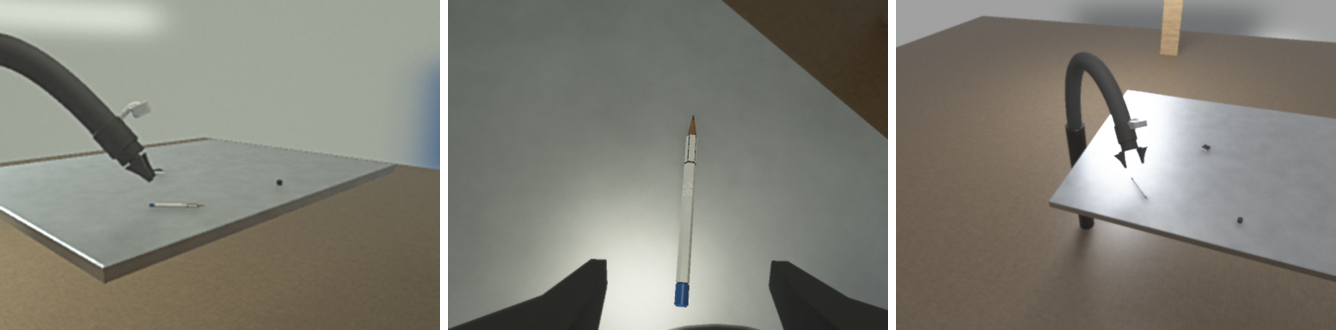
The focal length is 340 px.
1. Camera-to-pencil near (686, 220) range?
about 20.3 centimetres
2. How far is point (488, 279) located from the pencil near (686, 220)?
about 11.3 centimetres
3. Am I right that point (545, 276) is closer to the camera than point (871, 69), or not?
yes
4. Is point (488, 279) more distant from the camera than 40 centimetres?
no
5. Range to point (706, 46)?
about 27.4 centimetres
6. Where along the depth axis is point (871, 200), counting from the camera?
about 23.2 centimetres
